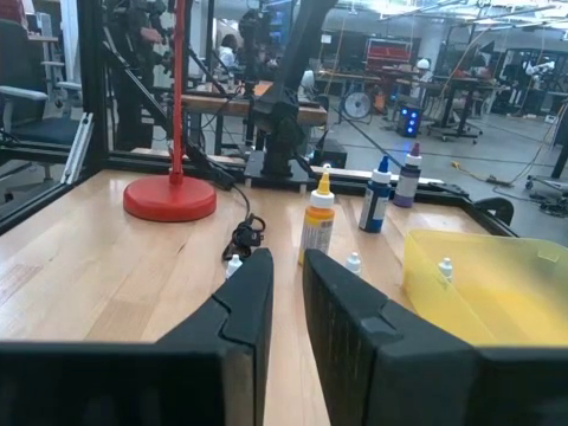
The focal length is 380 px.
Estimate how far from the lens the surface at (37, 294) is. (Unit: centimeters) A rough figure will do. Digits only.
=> 37
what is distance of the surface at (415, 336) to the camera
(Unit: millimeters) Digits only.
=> 64
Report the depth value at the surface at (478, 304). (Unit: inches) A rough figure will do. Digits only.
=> 18
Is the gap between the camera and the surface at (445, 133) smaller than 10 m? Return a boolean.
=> True
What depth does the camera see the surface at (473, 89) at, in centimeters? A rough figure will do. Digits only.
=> 409
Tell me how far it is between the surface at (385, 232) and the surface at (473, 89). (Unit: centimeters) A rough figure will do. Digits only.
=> 410
